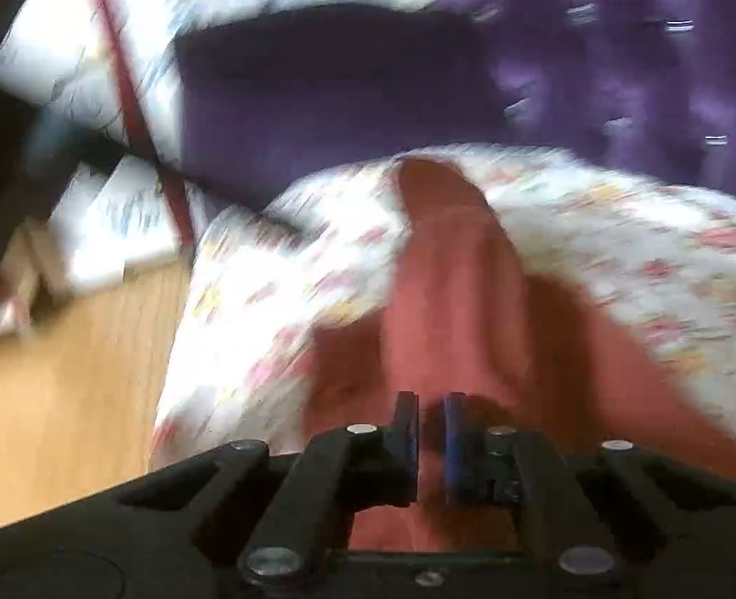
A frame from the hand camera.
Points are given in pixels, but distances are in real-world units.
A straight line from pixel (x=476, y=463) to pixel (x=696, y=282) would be 324 millimetres long.
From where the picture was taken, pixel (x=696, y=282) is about 331 millimetres away.
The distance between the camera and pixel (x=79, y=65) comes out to 952 millimetres.
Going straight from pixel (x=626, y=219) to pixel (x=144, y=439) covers 866 millimetres.
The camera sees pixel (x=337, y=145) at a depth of 533 millimetres.
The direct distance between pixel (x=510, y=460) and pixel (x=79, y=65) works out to 1209 millimetres.
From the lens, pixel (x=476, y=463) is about 94 millimetres away.
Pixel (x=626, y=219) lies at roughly 414 millimetres from the camera.
